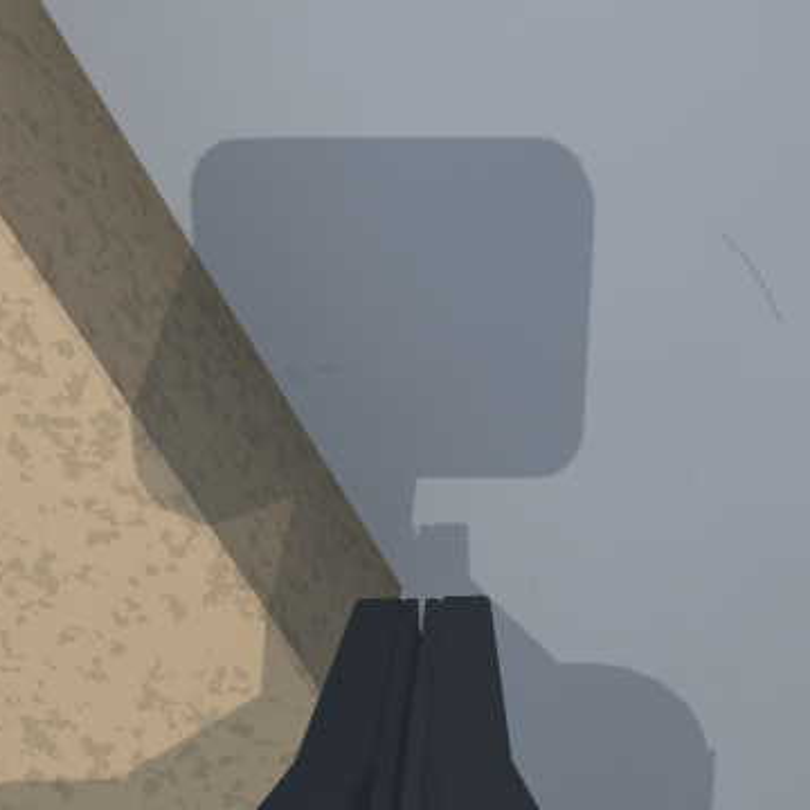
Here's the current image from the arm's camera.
Getting the TCP in line with pixel (581,759) takes 0.025 m right and 0.055 m down.
Counting only the direction the gripper points, pixel (581,759) is ahead of the jaw tips by 0.051 m.
